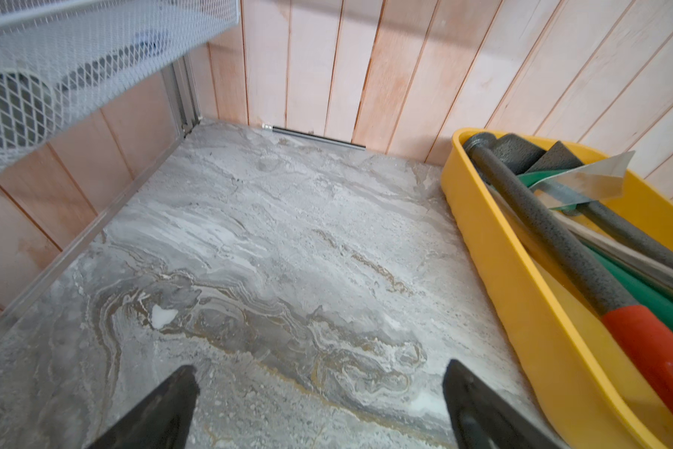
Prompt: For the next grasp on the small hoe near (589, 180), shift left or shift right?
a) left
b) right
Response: b

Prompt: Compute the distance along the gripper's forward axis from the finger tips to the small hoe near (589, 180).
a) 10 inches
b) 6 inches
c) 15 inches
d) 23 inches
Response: a

